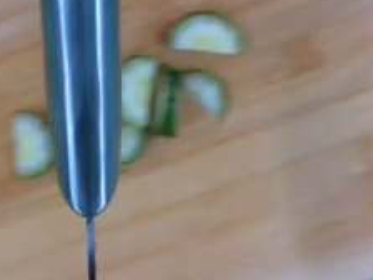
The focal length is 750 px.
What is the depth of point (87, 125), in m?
0.160
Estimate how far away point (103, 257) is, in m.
0.399
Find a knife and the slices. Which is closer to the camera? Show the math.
Knife: at (80, 0), depth ~ 15.2 cm
Slices: at (135, 102), depth ~ 37.3 cm
Comparison: 15.2 < 37.3
Closer: knife
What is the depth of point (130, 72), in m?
0.374
